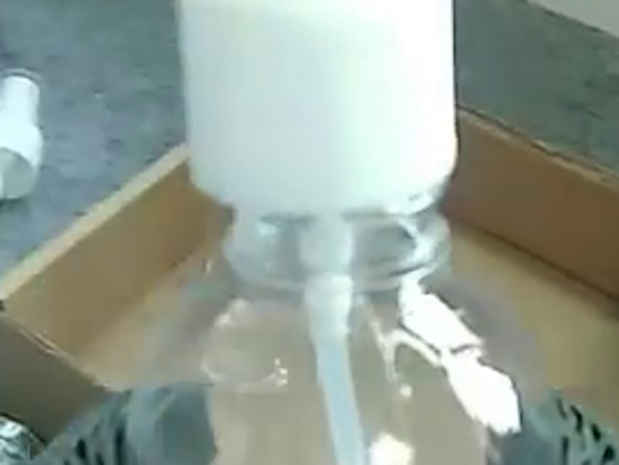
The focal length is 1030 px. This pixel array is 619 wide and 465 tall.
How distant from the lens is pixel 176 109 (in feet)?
1.24

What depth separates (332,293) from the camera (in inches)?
3.63

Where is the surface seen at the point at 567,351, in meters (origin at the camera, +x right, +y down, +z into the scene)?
(0.080, 0.037, 0.316)

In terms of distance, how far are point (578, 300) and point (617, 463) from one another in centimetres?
23.9

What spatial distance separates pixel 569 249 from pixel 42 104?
7.40 inches

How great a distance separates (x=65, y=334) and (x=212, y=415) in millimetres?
187

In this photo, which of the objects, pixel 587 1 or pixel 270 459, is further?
pixel 587 1

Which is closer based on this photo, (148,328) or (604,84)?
(148,328)

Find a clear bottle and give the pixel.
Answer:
(318, 413)

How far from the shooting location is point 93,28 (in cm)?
40.8

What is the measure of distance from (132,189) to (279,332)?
0.634 feet

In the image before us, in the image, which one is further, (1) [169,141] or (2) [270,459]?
(1) [169,141]

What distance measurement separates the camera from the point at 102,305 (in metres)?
0.29

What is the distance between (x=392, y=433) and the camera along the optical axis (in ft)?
0.31

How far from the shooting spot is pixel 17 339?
0.25 meters

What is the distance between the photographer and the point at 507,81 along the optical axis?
0.43 metres

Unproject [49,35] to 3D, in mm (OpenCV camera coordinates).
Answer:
(-98, -75, 400)

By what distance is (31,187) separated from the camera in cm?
32.9
